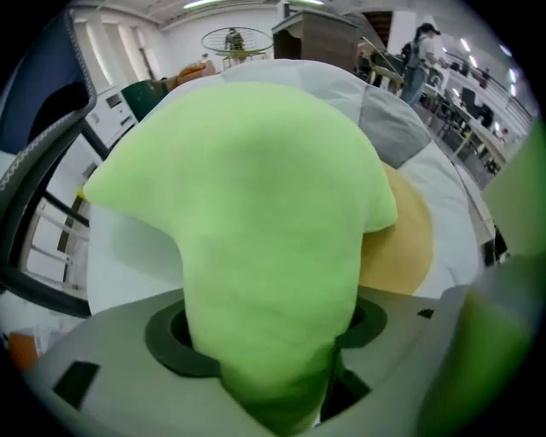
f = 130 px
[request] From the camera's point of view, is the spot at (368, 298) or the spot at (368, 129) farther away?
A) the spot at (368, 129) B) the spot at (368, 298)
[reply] A
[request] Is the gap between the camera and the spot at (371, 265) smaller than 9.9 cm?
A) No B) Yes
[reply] A
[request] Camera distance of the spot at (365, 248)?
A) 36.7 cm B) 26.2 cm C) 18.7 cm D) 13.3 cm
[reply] D
